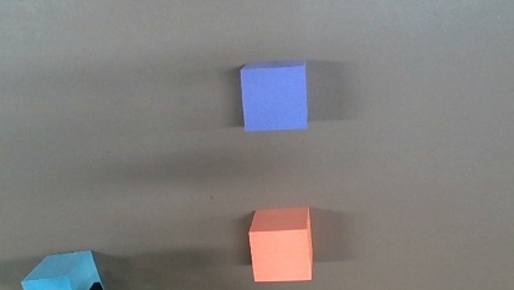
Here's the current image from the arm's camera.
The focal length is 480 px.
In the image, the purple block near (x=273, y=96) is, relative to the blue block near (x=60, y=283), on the right.
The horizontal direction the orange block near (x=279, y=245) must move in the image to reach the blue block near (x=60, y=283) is left.
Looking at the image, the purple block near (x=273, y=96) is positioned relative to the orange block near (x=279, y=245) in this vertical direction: up.
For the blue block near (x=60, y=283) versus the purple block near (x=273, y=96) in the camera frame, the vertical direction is down.
